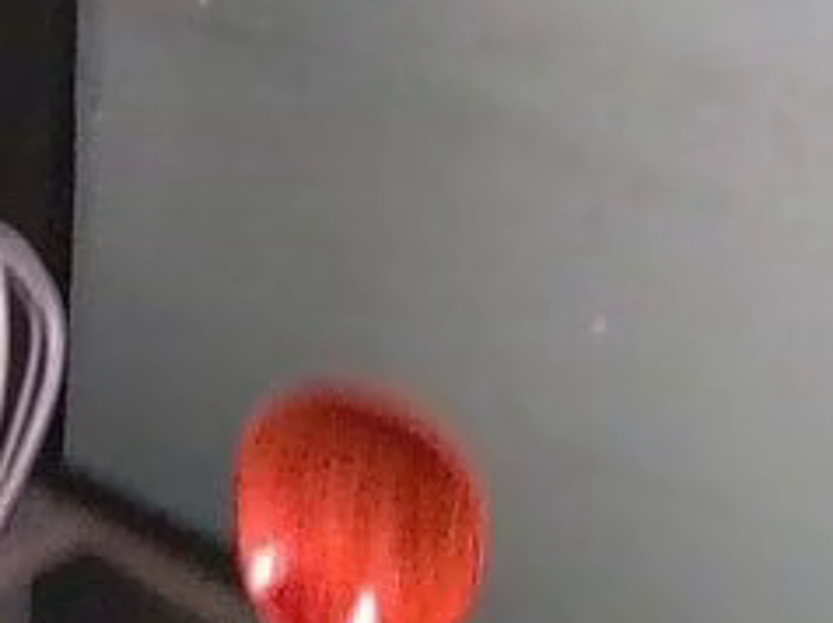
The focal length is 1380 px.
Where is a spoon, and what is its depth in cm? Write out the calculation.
Position in the image: (362, 512)
Opposite edges: (260, 617), (463, 617)
Span in the image = 463 − 260 = 203 px
Actual span ≈ 4.7 cm
Distance = focal length × actual span / span in the image = 1380 × 4.7 / 203 = 32.0 cm
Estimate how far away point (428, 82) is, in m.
0.86
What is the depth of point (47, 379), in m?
0.35
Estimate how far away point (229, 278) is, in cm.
99.3
